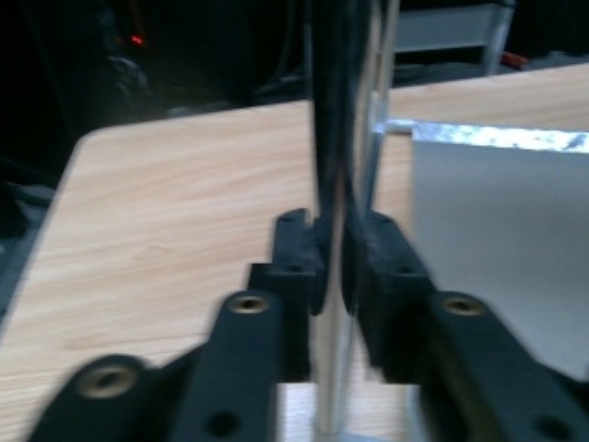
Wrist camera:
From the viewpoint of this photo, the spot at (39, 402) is 18.0 centimeters away.
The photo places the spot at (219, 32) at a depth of 139.2 centimeters.
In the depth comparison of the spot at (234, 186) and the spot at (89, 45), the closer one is the spot at (234, 186).
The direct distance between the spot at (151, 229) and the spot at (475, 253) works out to 20.4 centimeters.
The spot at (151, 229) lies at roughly 26.5 centimeters from the camera.
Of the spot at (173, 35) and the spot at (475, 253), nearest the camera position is the spot at (475, 253).
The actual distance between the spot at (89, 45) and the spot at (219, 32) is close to 44.5 centimeters.
